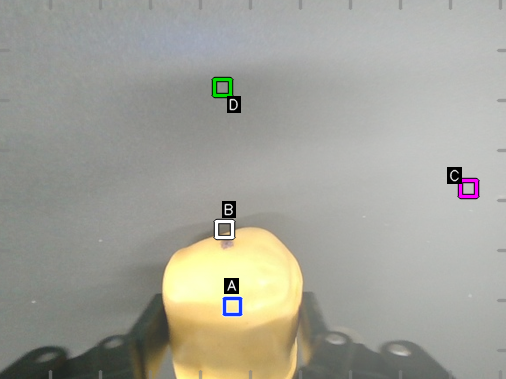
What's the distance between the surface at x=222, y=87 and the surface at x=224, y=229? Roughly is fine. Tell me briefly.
Approximately 7 cm.
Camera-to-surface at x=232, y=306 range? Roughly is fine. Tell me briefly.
Roughly 13 cm.
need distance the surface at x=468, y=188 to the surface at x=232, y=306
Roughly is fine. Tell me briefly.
Estimated: 13 cm.
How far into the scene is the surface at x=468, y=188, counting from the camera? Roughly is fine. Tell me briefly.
Close to 17 cm.
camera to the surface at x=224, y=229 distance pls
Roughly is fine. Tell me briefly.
Close to 16 cm.
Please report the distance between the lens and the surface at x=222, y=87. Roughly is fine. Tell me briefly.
14 cm, roughly.
